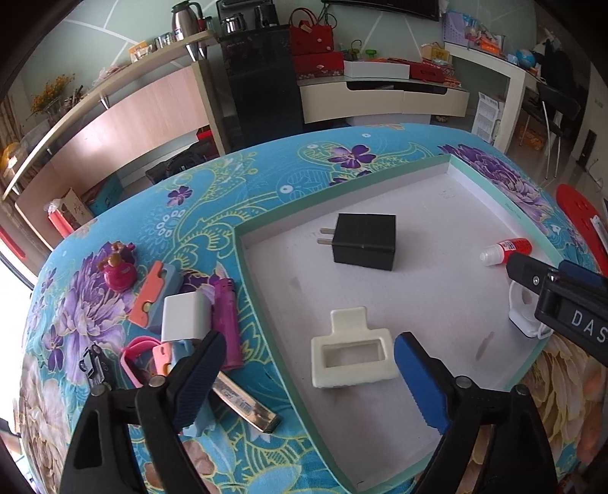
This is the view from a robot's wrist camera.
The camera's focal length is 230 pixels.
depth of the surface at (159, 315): Estimated at 17.9 cm.
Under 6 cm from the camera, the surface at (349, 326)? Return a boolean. False
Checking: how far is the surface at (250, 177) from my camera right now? Looks like 28.6 cm.
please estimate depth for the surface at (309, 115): Maybe 108.0 cm.
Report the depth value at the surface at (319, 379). Estimated at 12.2 cm.
